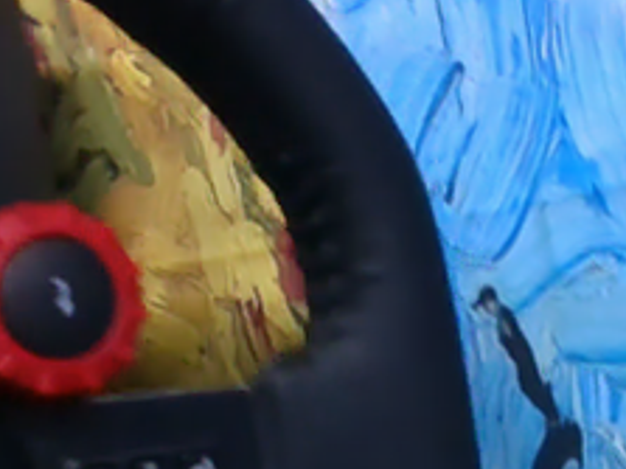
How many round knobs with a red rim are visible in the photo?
There is one round knob with a red rim visible.

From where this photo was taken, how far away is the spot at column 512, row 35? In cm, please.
35.9 cm.

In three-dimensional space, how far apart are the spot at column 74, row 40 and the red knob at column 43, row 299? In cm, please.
16.1 cm.

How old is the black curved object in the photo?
The age of the black curved object cannot be determined from the photo.

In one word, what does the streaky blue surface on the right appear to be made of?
Paint

